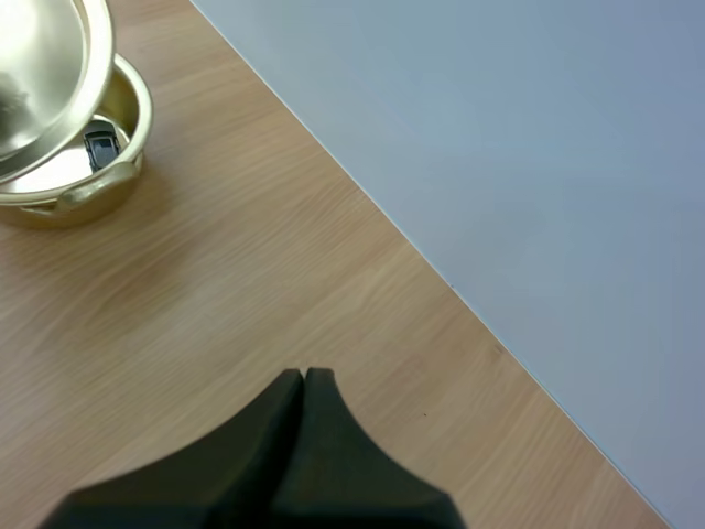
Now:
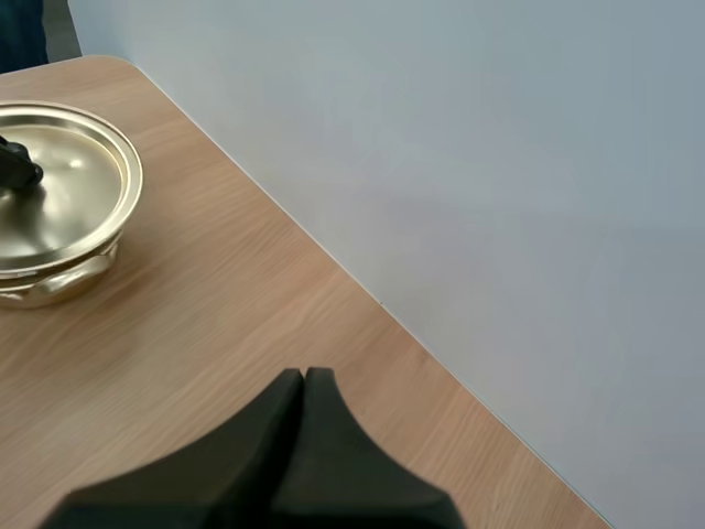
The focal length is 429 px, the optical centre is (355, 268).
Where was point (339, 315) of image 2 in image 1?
[404, 298]
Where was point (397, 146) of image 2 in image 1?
[503, 100]
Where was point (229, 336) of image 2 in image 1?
[281, 316]
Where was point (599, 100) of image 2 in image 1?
out of view
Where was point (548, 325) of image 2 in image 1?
[677, 342]
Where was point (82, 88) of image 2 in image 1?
[128, 21]
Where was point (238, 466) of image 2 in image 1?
on the gripper
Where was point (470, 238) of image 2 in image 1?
[587, 225]
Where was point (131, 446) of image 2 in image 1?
[172, 434]
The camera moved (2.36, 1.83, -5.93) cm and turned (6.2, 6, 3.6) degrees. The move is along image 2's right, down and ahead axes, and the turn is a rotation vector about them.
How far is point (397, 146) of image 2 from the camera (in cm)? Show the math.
In image 1: (503, 100)
Lens distortion: small
Corrected for the turn = (503, 100) rotated by (-6.2, -6, -3.6) degrees = (441, 148)
Parallax in x = 441 - 397 = 44 px
Pixels from centre = 441 - 355 = 86 px
Depth = (focal length × move right - pixels from centre × move ahead) / parallax = (429 × 2.36 - 86 × (-5.93)) / 44 = (1012.44 - (-509.98)) / 44 = 1522.42 / 44 = 34.6 cm
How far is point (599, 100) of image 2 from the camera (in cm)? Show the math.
In image 1: out of view, so can't triangulate
Depth by eye ≈ 22.9 cm
